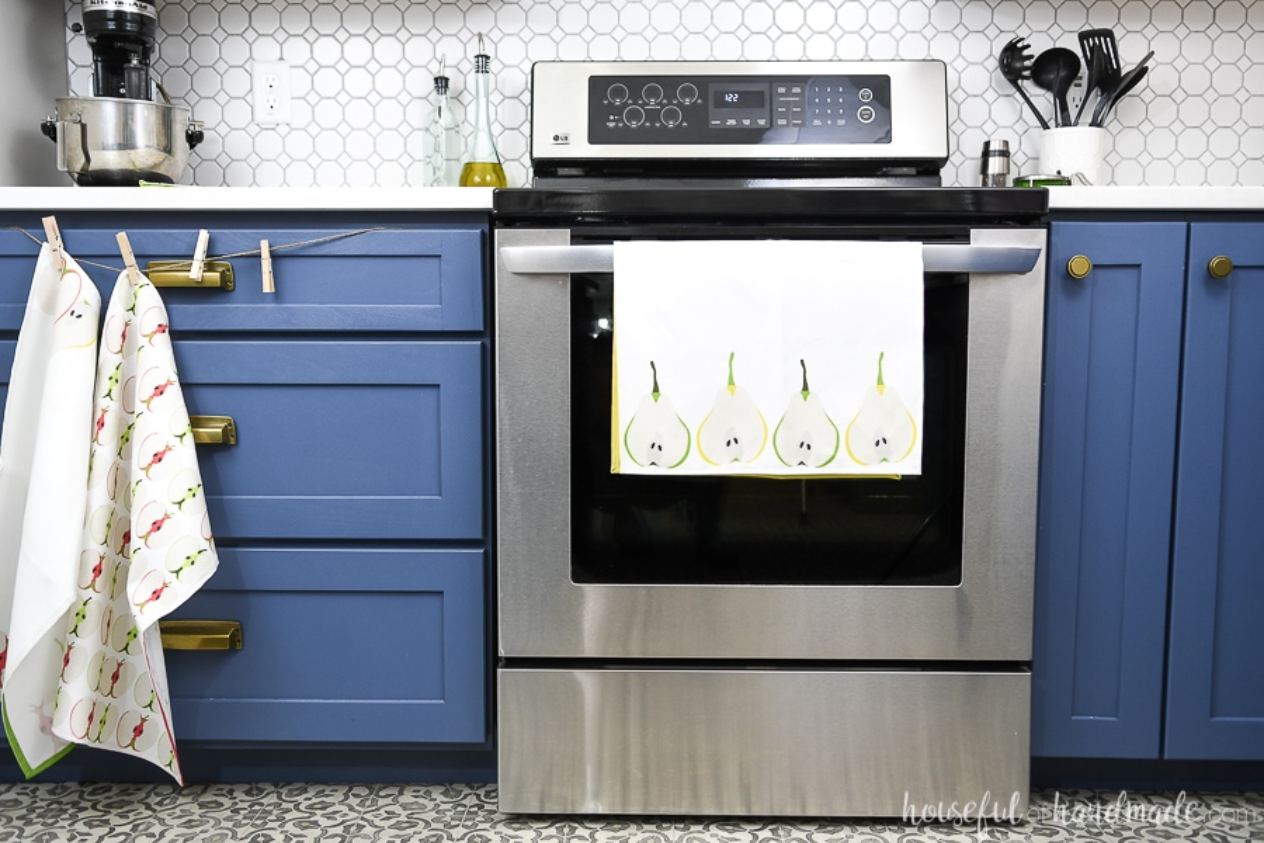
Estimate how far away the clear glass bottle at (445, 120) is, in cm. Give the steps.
Opposite edges: (443, 56), (440, 186)
Actual span across the line of sight: about 21.4 cm
Span in the image = sqrt((443 - 440)^2 + (186 - 56)^2) = 130 px
Focal length: about 1000 px
Depth = focal length * actual span / span in the image = 1000 * 21.4 / 130 = 164.6 cm
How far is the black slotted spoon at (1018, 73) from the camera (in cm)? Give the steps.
Opposite edges: (1021, 37), (1042, 129)
Actual span across the line of sight: about 15.3 cm
Span in the image = sqrt((1042 - 1021)^2 + (129 - 37)^2) = 94 px
Depth = focal length * actual span / span in the image = 1000 * 15.3 / 94 = 162.8 cm
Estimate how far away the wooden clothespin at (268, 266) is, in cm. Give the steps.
Opposite edges: (265, 239), (268, 293)
Actual span across the line of sight: about 6.6 cm
Span in the image = sqrt((268 - 265)^2 + (293 - 239)^2) = 54 px
Depth = focal length * actual span / span in the image = 1000 * 6.6 / 54 = 122.2 cm
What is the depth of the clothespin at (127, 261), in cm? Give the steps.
Opposite edges: (119, 231), (138, 283)
Actual span across the line of sight: about 6.7 cm
Span in the image = sqrt((138 - 119)^2 + (283 - 231)^2) = 55 px
Depth = focal length * actual span / span in the image = 1000 * 6.7 / 55 = 121.8 cm
